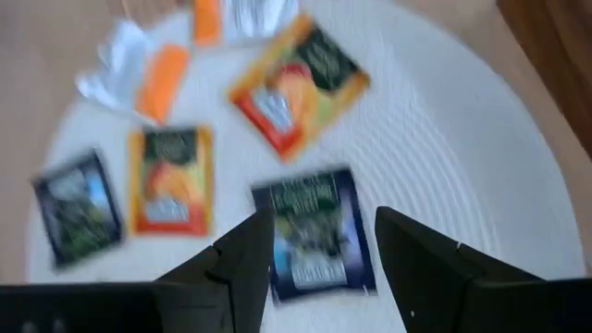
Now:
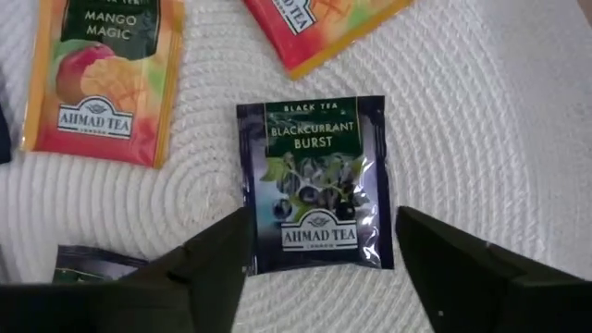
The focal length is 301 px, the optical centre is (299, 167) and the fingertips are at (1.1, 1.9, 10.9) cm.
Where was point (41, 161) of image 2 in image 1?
[138, 241]
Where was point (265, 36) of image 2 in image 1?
[264, 137]
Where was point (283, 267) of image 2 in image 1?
[297, 297]
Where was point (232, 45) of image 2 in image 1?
[244, 146]
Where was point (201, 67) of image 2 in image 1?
[225, 163]
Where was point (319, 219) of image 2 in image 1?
[316, 260]
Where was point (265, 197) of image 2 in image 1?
[279, 247]
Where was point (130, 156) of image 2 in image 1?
[190, 230]
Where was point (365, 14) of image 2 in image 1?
[329, 110]
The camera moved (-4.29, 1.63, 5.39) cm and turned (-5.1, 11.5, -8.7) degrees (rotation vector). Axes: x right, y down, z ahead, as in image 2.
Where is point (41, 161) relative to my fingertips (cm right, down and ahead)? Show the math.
In image 1: (138, 241)
Lens distortion: small
With the camera's turn undone = (138, 241) rotated by (5.1, -11.5, 8.7) degrees = (44, 189)
Parallax in y = 189 − 161 = 28 px
Pixels from centre = 189 − 167 = 22 px
Depth = (focal length × move down − pixels from centre × move ahead) ÷ parallax = (301 × 1.63 − 22 × 5.39) ÷ 28 = (490.63 − 118.58) ÷ 28 = 372.05 ÷ 28 = 13.3 cm
Right of the camera ≈ -11.6 cm
Down from the camera ≈ -0.3 cm
From the fingertips = (right, down, depth) − fingertips = (-11.6, -0.3, 13.3) − (1.1, 1.9, 10.9) = (-12.7, -2.2, 2.4) cm
Between the fingers? no
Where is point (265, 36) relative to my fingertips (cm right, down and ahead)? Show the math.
In image 1: (264, 137)
Lens distortion: small
With the camera's turn undone = (264, 137) rotated by (5.1, -11.5, 8.7) degrees = (207, 98)
Parallax in y = 98 − 36 = 62 px
Pixels from centre = 98 − 167 = -69 px
Depth = (focal length × move down − pixels from centre × move ahead) ÷ parallax = (301 × 1.63 − (-69) × 5.39) ÷ 62 = (490.63 − (-371.91)) ÷ 62 = 862.54 ÷ 62 = 13.9 cm
Right of the camera = (x − centre x) × depth ÷ focal length = (265 − 299) × 13.9 ÷ 301 = -1.6 cm
Down from the camera = (y − centre y) × depth ÷ focal length = (36 − 167) × 13.9 ÷ 301 = -6.0 cm
From the fingertips = (right, down, depth) − fingertips = (-1.6, -6.0, 13.9) − (1.1, 1.9, 10.9) = (-2.7, -7.9, 3.0) cm
Between the fingers? no
